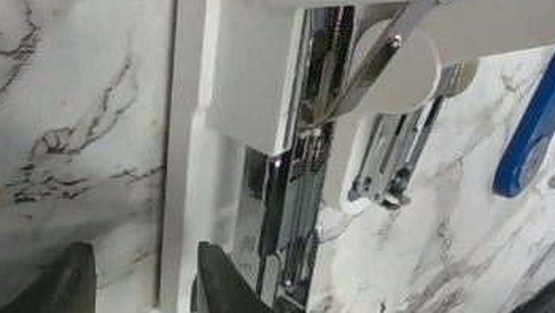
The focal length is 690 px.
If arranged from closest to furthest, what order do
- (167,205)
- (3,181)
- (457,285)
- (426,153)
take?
(3,181)
(167,205)
(426,153)
(457,285)

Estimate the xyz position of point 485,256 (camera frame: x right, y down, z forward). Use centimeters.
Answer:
(11.5, 5.7, 40.6)

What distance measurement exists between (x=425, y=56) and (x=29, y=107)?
0.11 m

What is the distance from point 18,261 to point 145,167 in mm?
35

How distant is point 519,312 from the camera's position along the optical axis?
541 millimetres

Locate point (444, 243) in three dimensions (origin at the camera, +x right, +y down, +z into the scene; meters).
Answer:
(0.077, 0.042, 0.339)

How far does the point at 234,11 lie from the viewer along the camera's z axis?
134 mm

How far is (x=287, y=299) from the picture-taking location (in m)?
0.16

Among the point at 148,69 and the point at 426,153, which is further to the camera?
the point at 426,153

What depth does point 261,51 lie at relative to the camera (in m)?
0.13

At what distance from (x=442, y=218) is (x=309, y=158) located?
0.19m

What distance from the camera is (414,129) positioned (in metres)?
0.21

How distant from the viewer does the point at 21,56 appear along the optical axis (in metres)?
0.12

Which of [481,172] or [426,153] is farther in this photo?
[481,172]

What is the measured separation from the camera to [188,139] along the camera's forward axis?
0.484 ft

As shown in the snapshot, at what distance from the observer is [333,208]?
22.1 centimetres

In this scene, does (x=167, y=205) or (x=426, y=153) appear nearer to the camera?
(x=167, y=205)

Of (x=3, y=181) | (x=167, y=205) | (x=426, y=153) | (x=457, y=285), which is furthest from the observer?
(x=457, y=285)

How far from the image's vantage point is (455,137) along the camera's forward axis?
292mm

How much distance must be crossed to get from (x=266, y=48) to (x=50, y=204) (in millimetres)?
53

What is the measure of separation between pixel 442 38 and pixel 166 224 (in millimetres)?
86

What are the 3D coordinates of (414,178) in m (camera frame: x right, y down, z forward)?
(0.052, 0.009, 0.277)

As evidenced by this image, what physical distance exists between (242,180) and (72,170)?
39mm
